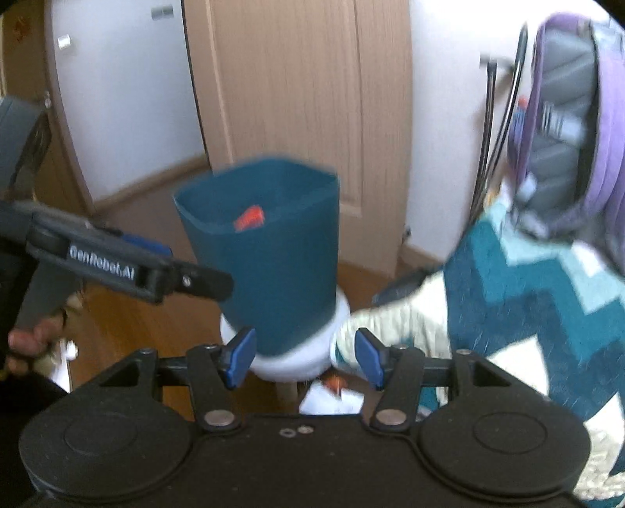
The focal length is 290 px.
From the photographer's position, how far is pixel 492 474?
0.034m

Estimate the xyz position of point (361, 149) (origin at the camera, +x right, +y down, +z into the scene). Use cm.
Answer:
(14.6, -31.7, 73.6)

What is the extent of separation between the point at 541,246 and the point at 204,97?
1110mm

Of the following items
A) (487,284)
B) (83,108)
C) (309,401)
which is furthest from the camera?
(83,108)

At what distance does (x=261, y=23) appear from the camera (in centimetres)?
62.3

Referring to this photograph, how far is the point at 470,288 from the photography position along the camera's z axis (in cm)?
32.7

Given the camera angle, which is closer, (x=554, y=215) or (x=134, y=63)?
(x=554, y=215)

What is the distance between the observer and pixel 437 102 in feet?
1.995

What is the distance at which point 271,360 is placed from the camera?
0.532 meters

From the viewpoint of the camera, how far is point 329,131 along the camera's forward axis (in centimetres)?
75.2

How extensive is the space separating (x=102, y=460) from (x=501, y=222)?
570 millimetres

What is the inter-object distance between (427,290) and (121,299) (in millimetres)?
1101

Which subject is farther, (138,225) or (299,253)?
(138,225)

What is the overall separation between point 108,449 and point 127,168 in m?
2.296

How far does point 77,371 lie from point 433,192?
128.1 centimetres

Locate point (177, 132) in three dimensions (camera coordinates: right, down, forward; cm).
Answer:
(-100.5, -104.3, 192.5)

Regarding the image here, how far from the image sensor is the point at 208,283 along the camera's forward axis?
17.5cm

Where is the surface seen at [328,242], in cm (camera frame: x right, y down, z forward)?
(3.2, -3.7, 44.2)

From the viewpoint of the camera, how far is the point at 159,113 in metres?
1.748

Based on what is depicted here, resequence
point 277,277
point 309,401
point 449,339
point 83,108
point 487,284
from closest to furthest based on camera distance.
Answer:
point 449,339 < point 487,284 < point 277,277 < point 309,401 < point 83,108

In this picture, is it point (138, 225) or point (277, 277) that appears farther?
point (138, 225)

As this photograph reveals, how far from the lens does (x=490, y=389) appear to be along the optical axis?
6.1 cm

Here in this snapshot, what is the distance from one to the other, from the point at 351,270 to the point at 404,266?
0.602ft
